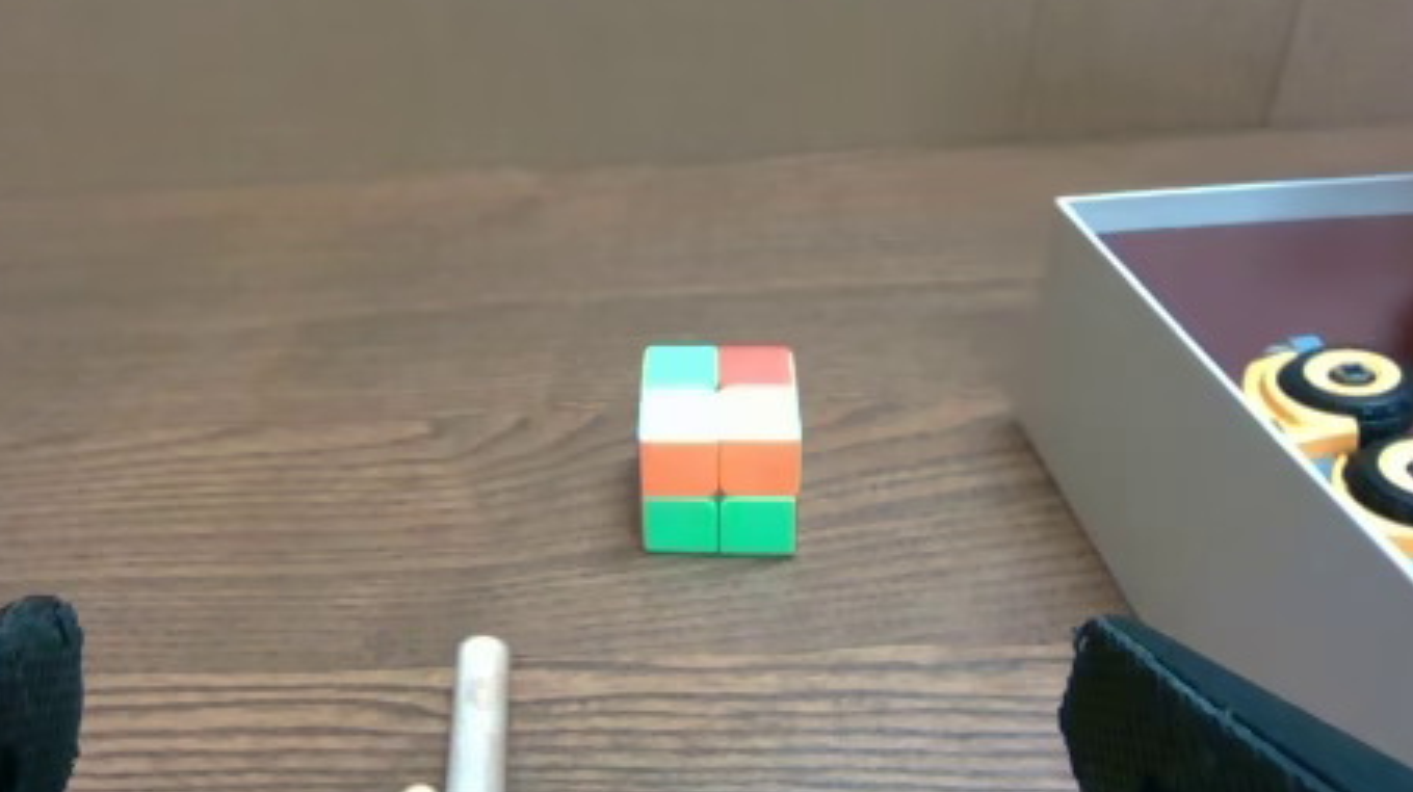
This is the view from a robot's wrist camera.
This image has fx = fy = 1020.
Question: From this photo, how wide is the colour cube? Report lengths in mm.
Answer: 48 millimetres.

